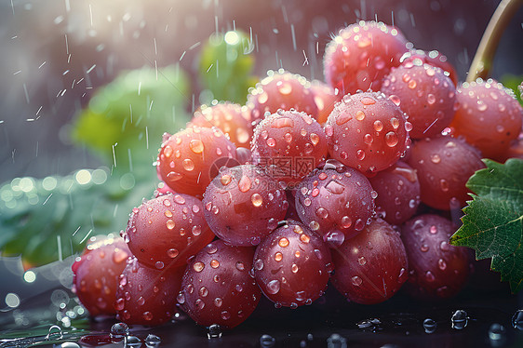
straight-line distance the grape at x=167, y=231 to the grape cluster at x=311, y=189 ... 0.038 metres
straight-line distance point x=377, y=137 to point x=435, y=215 ... 0.035 metres
viewer distance to the grape cluster at x=311, y=189 ... 0.176 metres
3D distance between point x=360, y=100 and point x=381, y=218 ... 0.032 metres
the grape at x=167, y=231 range from camera ... 0.175 metres
